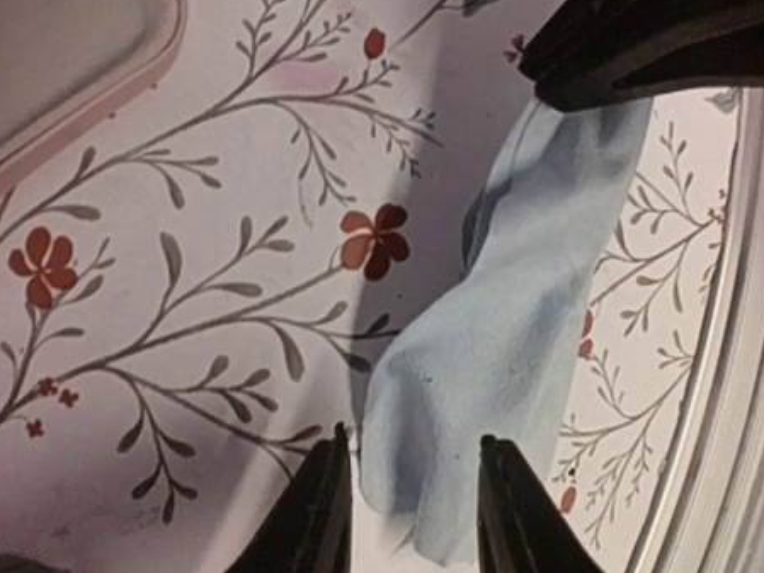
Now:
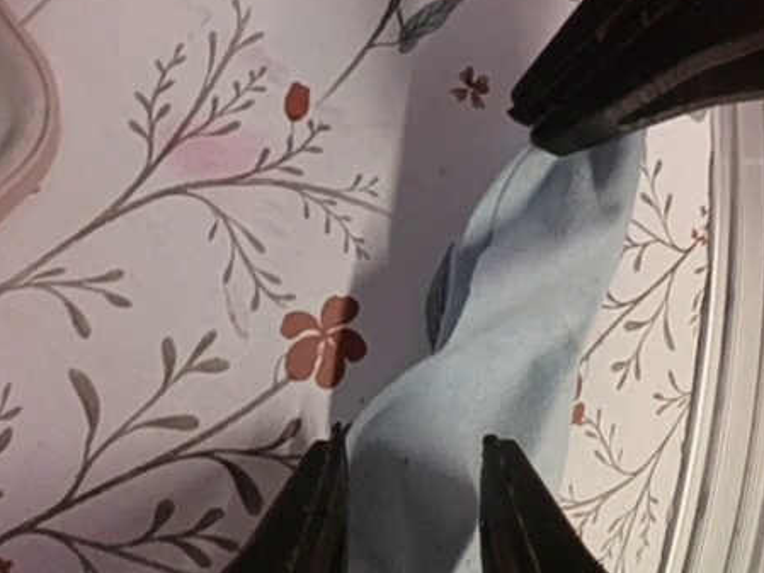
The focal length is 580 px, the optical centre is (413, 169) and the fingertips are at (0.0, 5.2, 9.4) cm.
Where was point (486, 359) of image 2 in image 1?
[502, 291]
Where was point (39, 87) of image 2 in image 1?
[174, 1]
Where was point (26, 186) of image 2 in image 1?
[148, 79]
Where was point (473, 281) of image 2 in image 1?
[493, 220]
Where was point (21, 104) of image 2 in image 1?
[155, 13]
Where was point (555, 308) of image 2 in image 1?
[564, 248]
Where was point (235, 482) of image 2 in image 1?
[284, 347]
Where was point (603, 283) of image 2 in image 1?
[607, 230]
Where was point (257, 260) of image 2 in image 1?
[329, 165]
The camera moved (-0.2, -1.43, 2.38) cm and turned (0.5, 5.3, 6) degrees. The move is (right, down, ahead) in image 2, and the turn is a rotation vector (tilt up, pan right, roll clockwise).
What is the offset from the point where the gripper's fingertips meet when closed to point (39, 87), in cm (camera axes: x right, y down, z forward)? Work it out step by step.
Same point in image 1: (174, 1)
Lens distortion: too large to triangulate
Depth by eye ~ 7.8 cm
Right of the camera ~ -5.9 cm
Down from the camera ~ -1.3 cm
Offset = (right, down, depth) - fingertips = (-5.9, -1.3, 7.8) - (0.0, 5.2, 9.4) = (-5.9, -6.5, -1.6) cm
Would closing now pinch that exact spot? no
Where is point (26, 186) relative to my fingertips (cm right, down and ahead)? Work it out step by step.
Same point in image 1: (148, 79)
Lens distortion: too large to triangulate
Depth by eye ~ 7.6 cm
Right of the camera ~ -6.0 cm
Down from the camera ~ 0.3 cm
Offset = (right, down, depth) - fingertips = (-6.0, 0.3, 7.6) - (0.0, 5.2, 9.4) = (-6.0, -4.9, -1.8) cm
Would closing now pinch that exact spot? no
